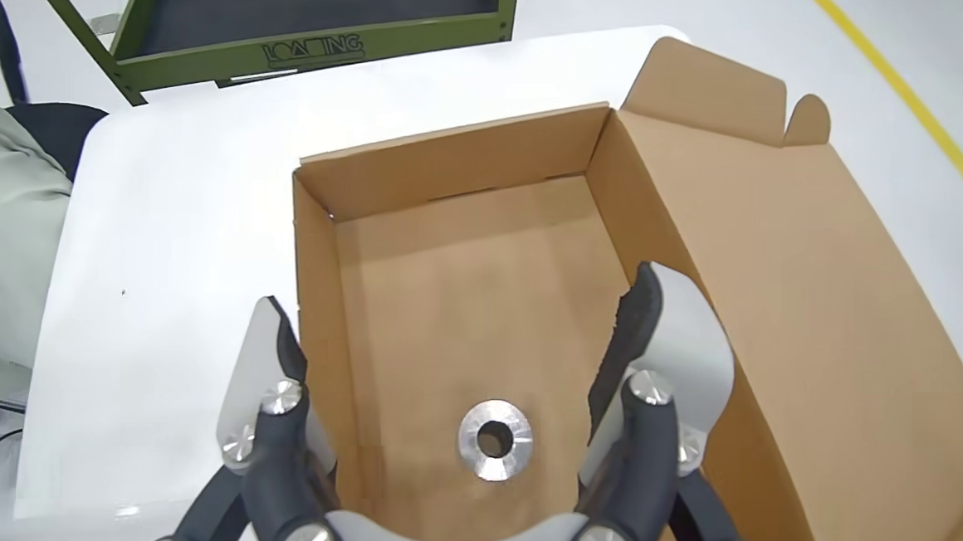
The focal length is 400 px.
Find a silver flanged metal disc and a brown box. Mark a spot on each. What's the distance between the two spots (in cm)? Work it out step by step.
Silver flanged metal disc: at (492, 431), depth ≈ 20.3 cm
Brown box: at (466, 267), depth ≈ 28.9 cm
Difference across the image ≈ 8.9 cm
Depth difference = 28.9 - 20.3 = 8.6 cm
Total distance = sqrt(difference across the image^2 + depth difference^2) = sqrt(8.9^2 + 8.6^2) = 12.4 cm
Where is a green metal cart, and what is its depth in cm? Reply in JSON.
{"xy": [219, 12], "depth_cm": 70.4}
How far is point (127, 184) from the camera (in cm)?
33.1
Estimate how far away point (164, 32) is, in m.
0.680
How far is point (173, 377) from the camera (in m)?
0.267
